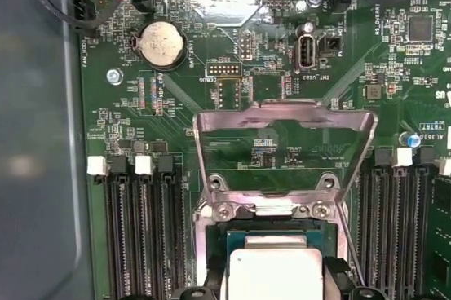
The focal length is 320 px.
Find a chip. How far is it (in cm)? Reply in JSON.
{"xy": [420, 25], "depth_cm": 15.5}
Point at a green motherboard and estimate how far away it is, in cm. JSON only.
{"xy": [427, 63], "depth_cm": 15.7}
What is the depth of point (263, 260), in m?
0.141
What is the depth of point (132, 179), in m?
0.154
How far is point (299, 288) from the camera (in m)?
0.141
